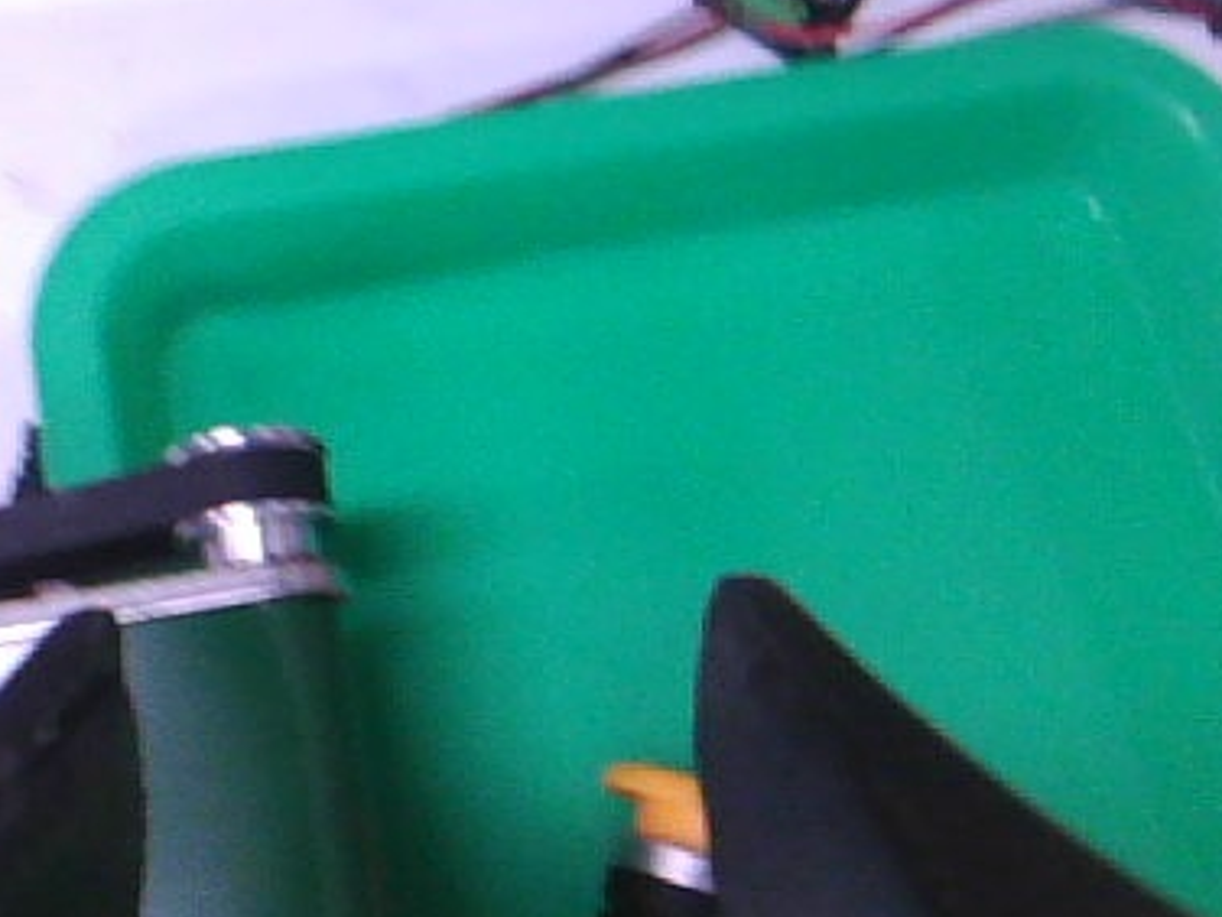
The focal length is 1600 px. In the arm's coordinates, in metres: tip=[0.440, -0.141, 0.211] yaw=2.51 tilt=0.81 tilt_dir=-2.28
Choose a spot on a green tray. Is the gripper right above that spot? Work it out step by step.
Green tray: at (966, 343)
Spot straight below the gripper: (375, 891)
Offset right in the image ~ 0.131 m
Offset up in the image ~ 0.116 m
Image right, in the arm's axes = (cos(yaw), sin(yaw)) = (cos(2.51), sin(2.51)) = (-0.807, 0.590)
Image up, in the arm's axes = (-sin(yaw), cos(yaw)) = (-0.590, -0.807)
Move = offset right * image right + offset up * image up = 0.131 * (-0.807, 0.590) + 0.116 * (-0.590, -0.807) = (-0.174, -0.016) m
Goal = tip + move = (0.440, -0.141) + (-0.174, -0.016) = (0.266, -0.157) m
Distance to move = sqrt((-0.174)**2 + (-0.016)**2) = 0.175 m
Lined up (within 0.02 m)? 0.175 >= 0.02, so no
